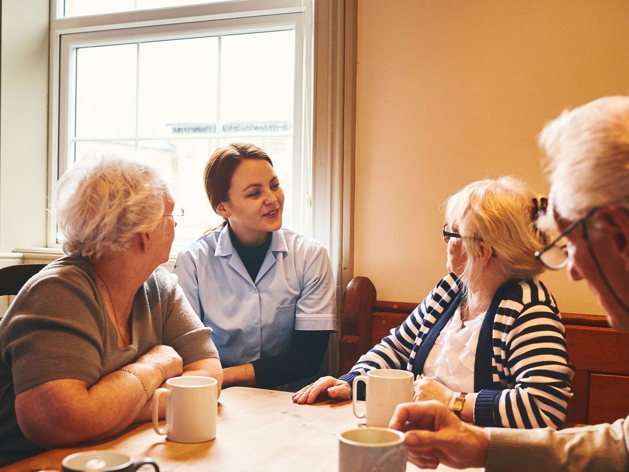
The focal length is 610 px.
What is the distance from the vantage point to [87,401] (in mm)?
1107

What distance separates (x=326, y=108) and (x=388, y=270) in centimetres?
70

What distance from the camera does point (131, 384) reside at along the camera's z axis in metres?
1.22

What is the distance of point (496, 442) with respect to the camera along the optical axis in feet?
3.19

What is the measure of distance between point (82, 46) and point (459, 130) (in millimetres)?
1975

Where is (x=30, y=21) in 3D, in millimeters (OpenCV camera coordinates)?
(-1400, -1058, 3062)

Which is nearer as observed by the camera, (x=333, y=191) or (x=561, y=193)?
(x=561, y=193)

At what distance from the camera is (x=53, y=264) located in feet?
4.48

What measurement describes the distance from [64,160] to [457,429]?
9.01 feet

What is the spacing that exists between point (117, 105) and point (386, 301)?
1.69 meters

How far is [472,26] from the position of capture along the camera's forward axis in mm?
2235

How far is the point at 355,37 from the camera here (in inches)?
95.1

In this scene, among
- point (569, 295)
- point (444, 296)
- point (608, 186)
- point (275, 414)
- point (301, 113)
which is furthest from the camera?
point (301, 113)

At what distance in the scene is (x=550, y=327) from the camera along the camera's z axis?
141cm

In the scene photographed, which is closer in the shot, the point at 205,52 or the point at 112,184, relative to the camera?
the point at 112,184

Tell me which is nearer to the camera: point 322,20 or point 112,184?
point 112,184

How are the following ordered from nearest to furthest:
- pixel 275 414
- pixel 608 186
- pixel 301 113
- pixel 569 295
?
1. pixel 608 186
2. pixel 275 414
3. pixel 569 295
4. pixel 301 113

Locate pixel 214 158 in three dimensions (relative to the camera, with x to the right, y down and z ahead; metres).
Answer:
(-0.37, -0.29, 2.30)

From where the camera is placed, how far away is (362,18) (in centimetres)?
241

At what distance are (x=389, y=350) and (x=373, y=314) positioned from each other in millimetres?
554

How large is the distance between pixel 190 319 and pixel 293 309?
706 mm

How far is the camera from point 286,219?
107 inches

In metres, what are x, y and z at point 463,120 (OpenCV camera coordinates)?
(0.56, -0.43, 2.26)
